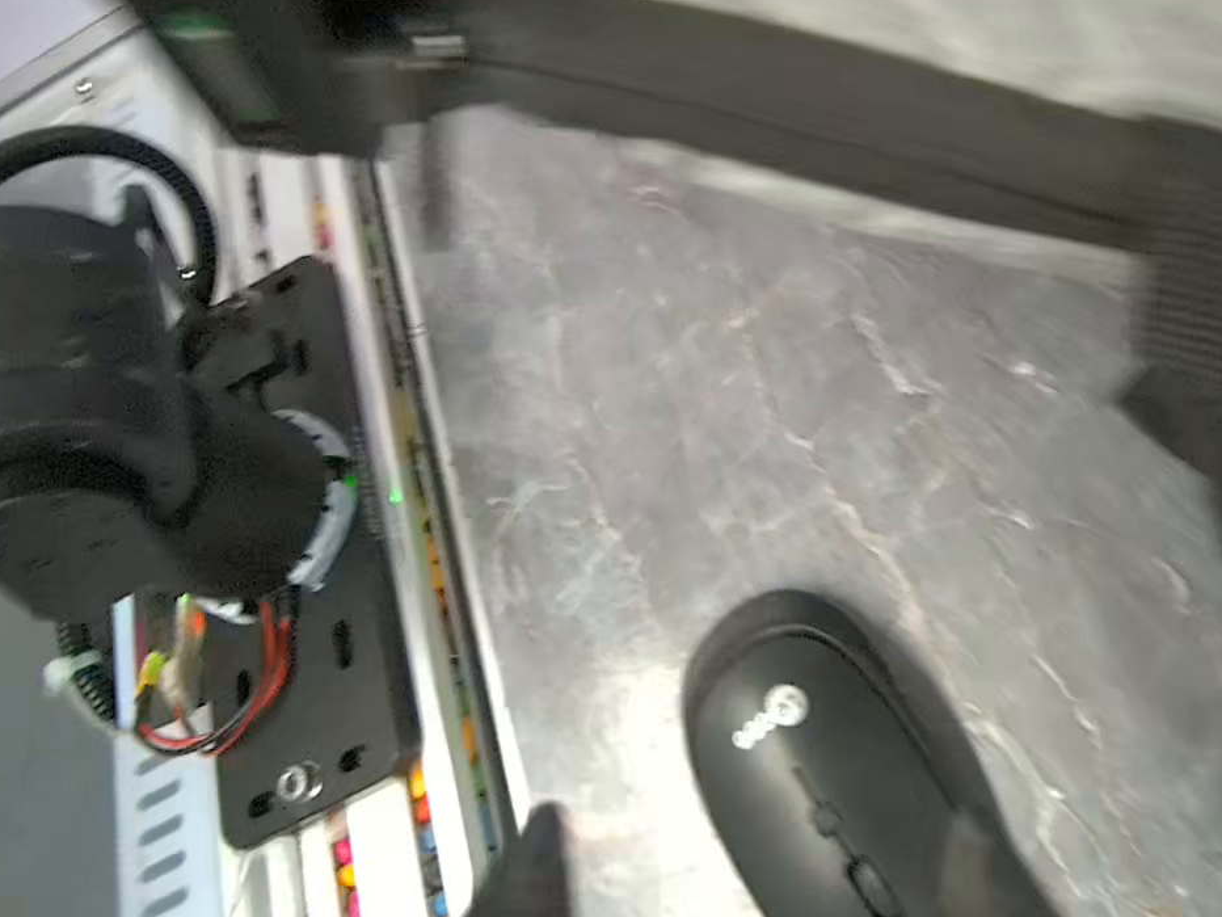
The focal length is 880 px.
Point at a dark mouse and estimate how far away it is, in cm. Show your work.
Position in the image: (825, 794)
Edges: (728, 851), (925, 746)
Apparent size = sqrt((925 - 728)^2 + (851 - 746)^2) = 223 px
Physical size ≈ 5.9 cm
Distance from the camera = focal length * physical size / apparent size = 880 * 5.9 / 223 = 23.3 cm
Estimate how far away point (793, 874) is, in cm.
22.7
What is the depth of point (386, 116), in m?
0.12
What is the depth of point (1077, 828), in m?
0.23
